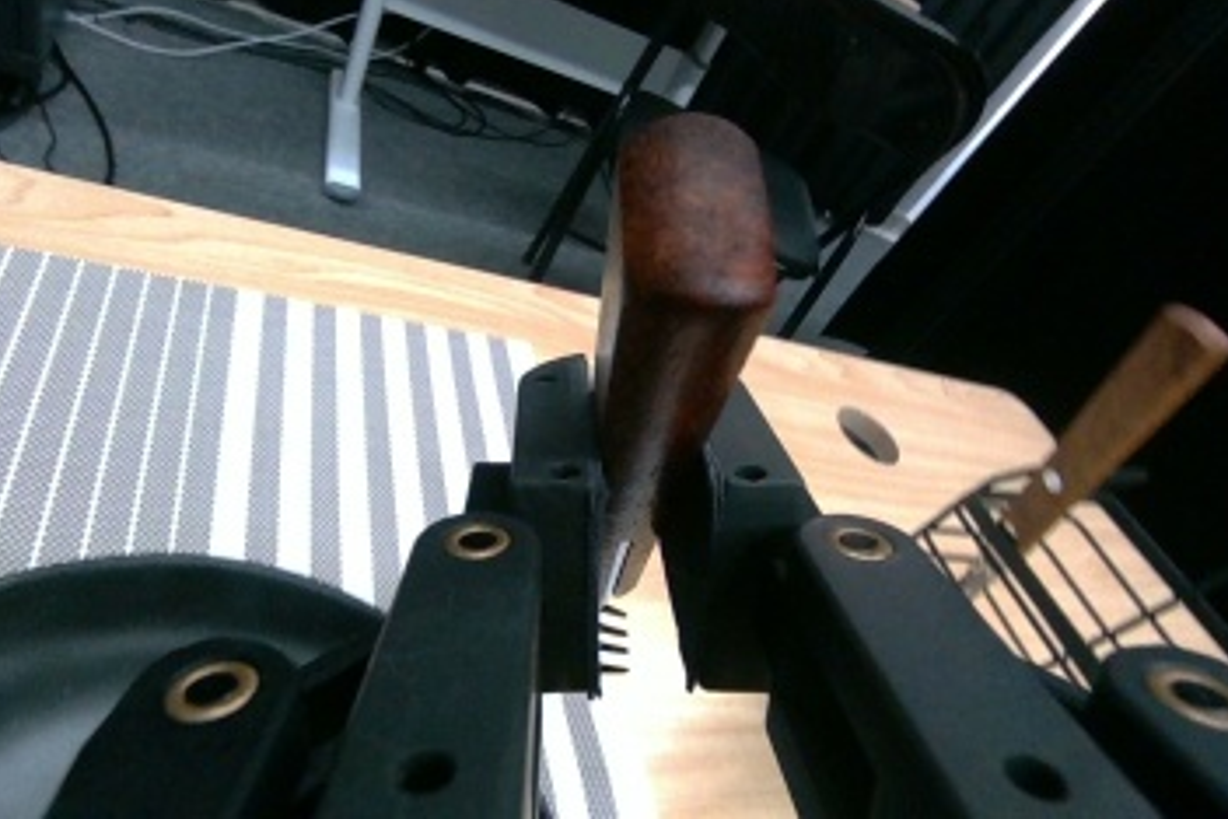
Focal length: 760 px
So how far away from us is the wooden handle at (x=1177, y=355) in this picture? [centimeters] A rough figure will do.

around 19 centimeters

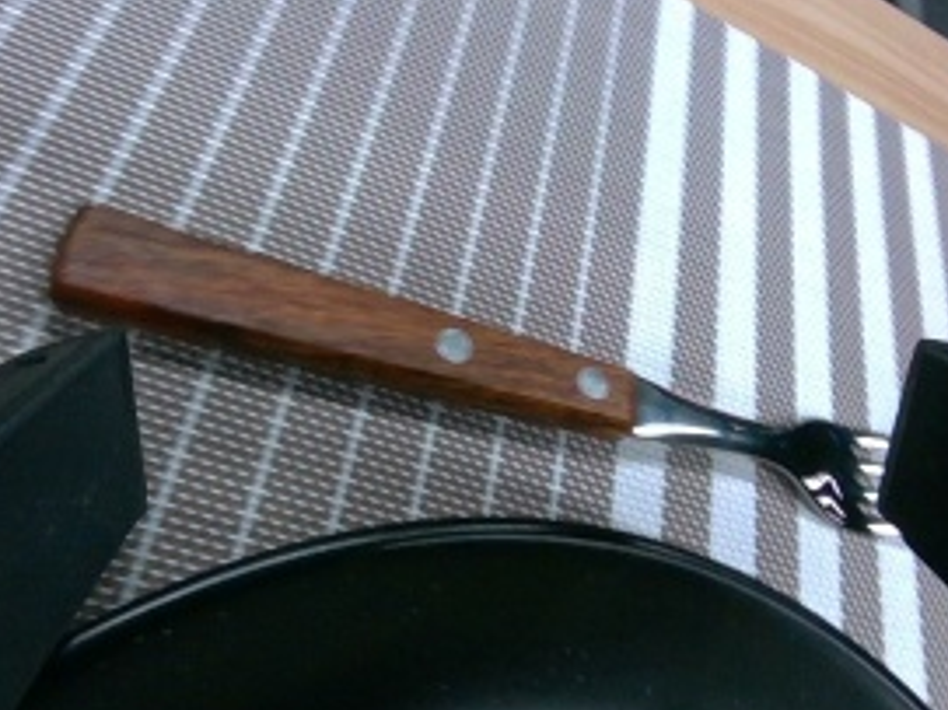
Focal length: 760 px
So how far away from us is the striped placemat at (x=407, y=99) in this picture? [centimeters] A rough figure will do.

around 16 centimeters

